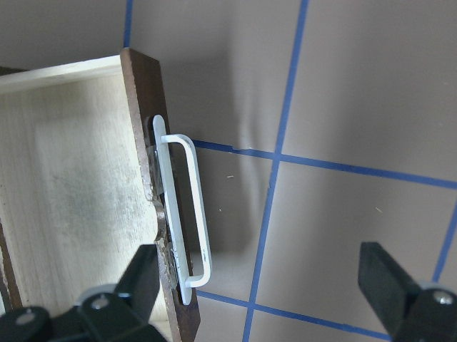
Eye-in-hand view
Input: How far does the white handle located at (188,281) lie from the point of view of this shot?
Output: about 35.0 cm
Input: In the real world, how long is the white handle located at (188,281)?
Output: about 16.0 cm
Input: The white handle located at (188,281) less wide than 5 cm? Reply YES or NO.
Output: YES
